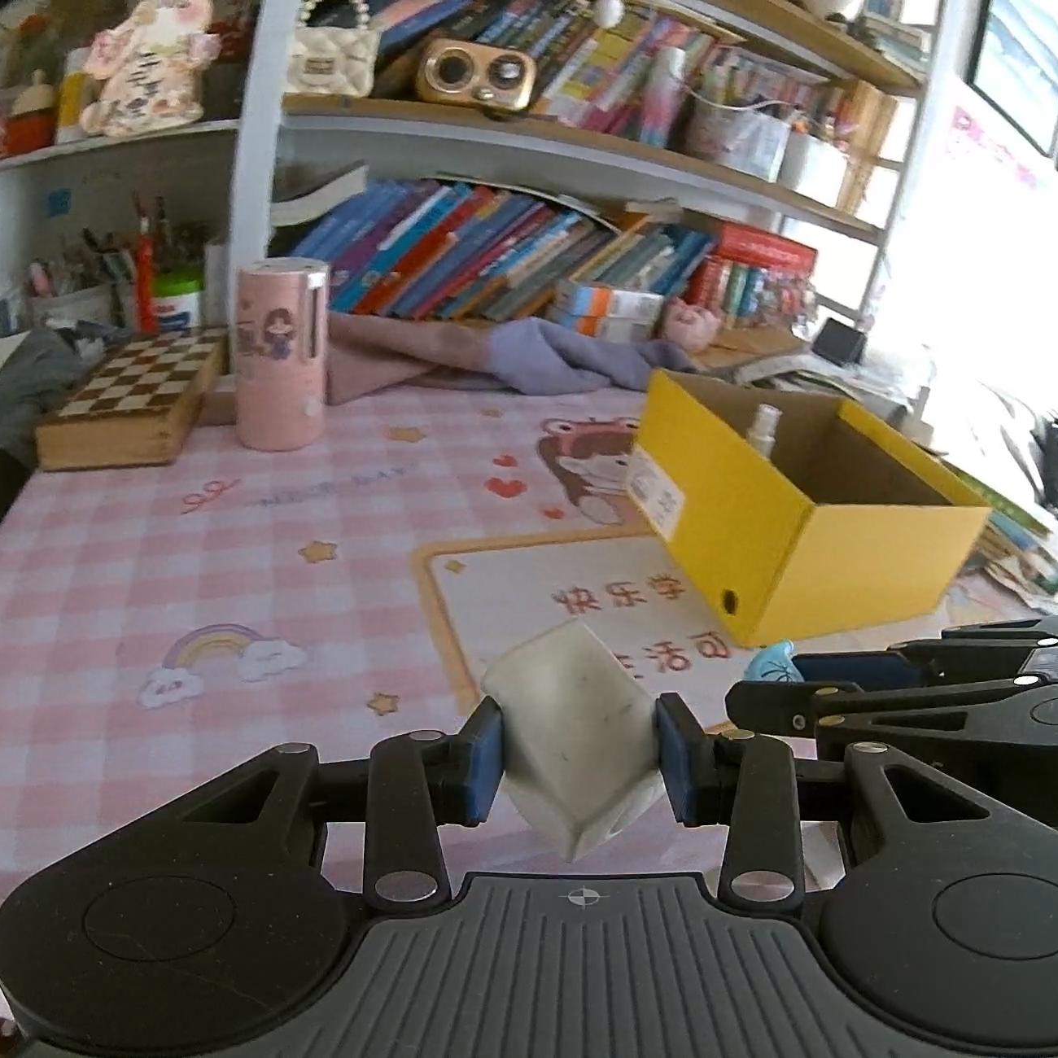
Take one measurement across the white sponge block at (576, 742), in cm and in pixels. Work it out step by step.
Real span ≈ 5.2 cm
Opposite edges: (512, 648), (630, 821)
Span in the image = sqrt((630 - 512)^2 + (821 - 648)^2) = 209 px
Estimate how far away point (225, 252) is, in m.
0.565
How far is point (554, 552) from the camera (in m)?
0.453
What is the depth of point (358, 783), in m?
0.089
